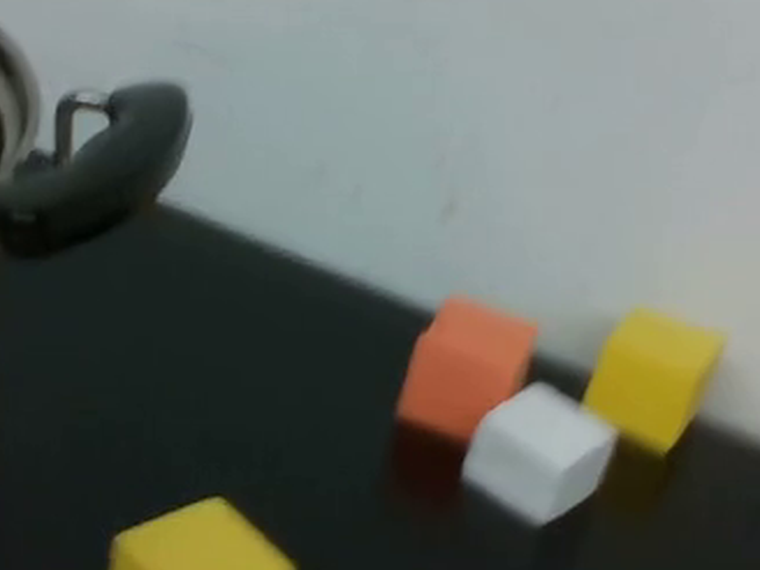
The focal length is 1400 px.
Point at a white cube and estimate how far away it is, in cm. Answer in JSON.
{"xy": [538, 450], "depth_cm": 45.9}
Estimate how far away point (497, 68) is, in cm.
52.9
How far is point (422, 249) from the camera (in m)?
0.58
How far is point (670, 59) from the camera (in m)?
0.49
